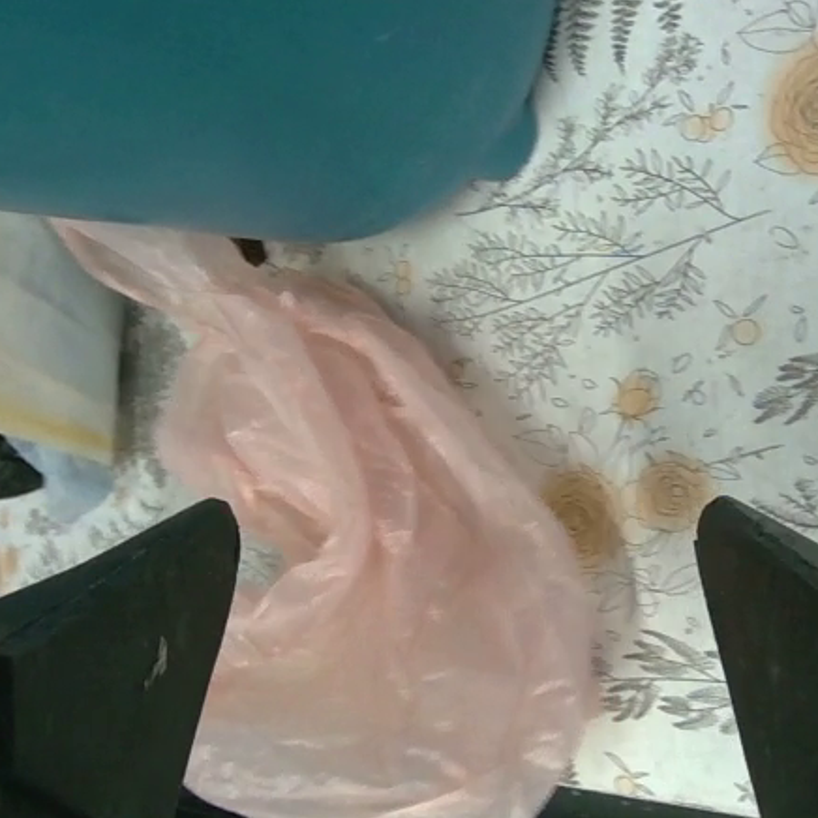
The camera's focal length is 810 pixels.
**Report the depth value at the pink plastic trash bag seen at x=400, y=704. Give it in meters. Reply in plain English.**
It's roughly 0.29 m from the lens.

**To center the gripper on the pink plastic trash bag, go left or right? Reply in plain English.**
The pink plastic trash bag? left.

